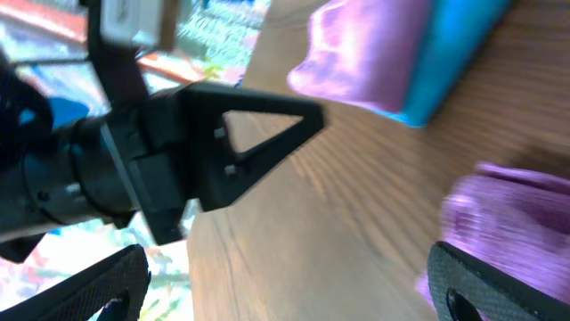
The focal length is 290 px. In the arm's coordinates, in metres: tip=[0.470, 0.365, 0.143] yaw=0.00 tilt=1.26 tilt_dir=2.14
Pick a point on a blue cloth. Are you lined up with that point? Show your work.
Blue cloth: pixel (466, 18)
Spot straight below the gripper: (513, 286)
Offset right in the picture: about 0.040 m (as if seen from straight overhead; perspective puts the point's pixel left of the landing spot)
Offset up in the picture: about 0.166 m
Picture right, in the arm's axes = (cos(yaw), sin(yaw)) = (cos(0.00), sin(0.00)) = (1.000, 0.000)
Picture up, in the arm's axes = (-sin(yaw), cos(yaw)) = (0.000, 1.000)
Move = offset right * picture right + offset up * picture up = 0.040 * (1.000, 0.000) + 0.166 * (0.000, 1.000) = (0.040, 0.166) m
Target = tip + move = (0.470, 0.365) + (0.040, 0.166) = (0.510, 0.531) m
Distance to move = sqrt(0.040^2 + 0.166^2) = 0.171 m
Lined up (within 0.02 m)? 0.171 >= 0.02, so no
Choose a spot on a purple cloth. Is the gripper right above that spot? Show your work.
Purple cloth: pixel (505, 212)
Spot straight below the gripper: (513, 286)
Offset right in the picture: about 0.025 m (as if seen from straight overhead; perspective puts the point's pixel left of the landing spot)
Offset up in the picture: about 0.029 m
Picture right, in the arm's axes = (cos(yaw), sin(yaw)) = (cos(0.00), sin(0.00)) = (1.000, 0.000)
Picture up, in the arm's axes = (-sin(yaw), cos(yaw)) = (0.000, 1.000)
Move = offset right * picture right + offset up * picture up = 0.025 * (1.000, 0.000) + 0.029 * (0.000, 1.000) = (0.025, 0.029) m
Target = tip + move = (0.470, 0.365) + (0.025, 0.029) = (0.495, 0.394) m
Distance to move = sqrt(0.025^2 + 0.029^2) = 0.038 m
Lined up (within 0.02 m)? 0.038 >= 0.02, so no
